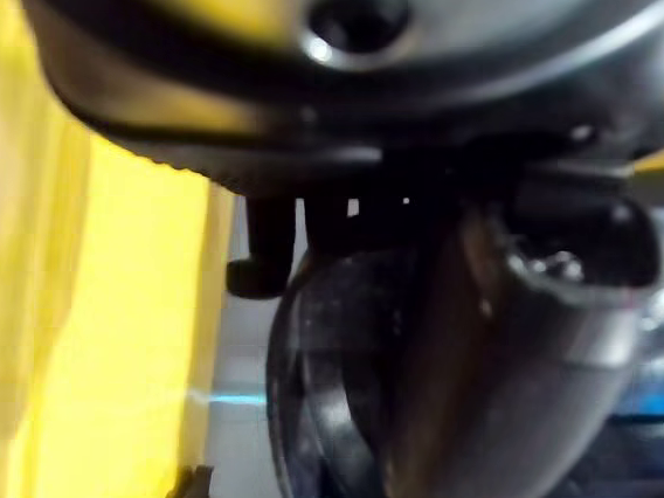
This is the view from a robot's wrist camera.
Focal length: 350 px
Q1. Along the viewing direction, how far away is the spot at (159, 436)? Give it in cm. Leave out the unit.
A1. 38.2

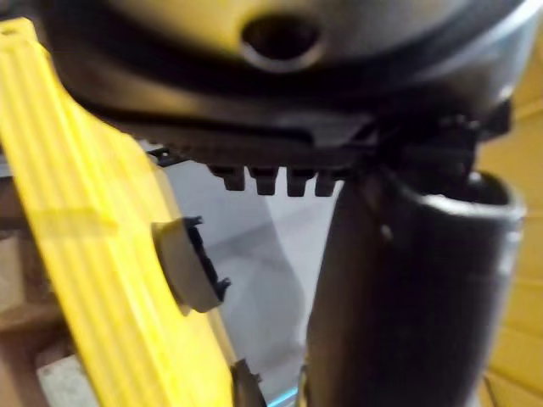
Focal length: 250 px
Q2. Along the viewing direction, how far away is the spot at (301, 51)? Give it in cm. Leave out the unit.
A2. 4.2

